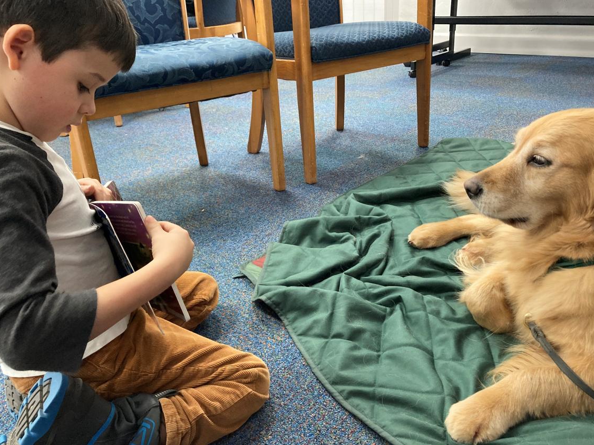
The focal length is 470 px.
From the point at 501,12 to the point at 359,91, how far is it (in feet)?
6.55

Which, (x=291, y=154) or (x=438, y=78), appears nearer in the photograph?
(x=291, y=154)

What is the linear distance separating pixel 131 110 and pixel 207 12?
173cm

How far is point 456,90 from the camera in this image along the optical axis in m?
3.37

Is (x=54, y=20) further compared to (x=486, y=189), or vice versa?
(x=486, y=189)

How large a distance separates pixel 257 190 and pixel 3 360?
1460 mm

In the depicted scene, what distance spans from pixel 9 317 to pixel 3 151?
21 cm

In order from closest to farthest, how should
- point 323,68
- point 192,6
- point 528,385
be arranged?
point 528,385
point 323,68
point 192,6

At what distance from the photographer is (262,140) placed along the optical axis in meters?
2.57

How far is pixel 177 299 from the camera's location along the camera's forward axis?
85 centimetres

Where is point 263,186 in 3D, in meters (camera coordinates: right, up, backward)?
(-0.15, 0.16, -2.04)

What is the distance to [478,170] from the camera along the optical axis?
1.91 metres

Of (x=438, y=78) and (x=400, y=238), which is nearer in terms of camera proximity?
(x=400, y=238)

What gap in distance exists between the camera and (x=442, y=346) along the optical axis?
3.52ft

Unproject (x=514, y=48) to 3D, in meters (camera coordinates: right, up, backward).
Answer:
(2.06, 1.65, -4.48)

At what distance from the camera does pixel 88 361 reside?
2.74 ft

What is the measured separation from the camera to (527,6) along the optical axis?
433cm

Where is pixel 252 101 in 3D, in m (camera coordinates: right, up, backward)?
(-0.21, 0.58, -2.24)

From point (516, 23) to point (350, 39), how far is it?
2.57 m

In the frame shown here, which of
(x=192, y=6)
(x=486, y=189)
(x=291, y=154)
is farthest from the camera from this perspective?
(x=192, y=6)

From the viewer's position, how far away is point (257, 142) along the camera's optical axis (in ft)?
7.92

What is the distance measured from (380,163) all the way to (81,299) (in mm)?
1780

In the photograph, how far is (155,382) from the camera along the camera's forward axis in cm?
91
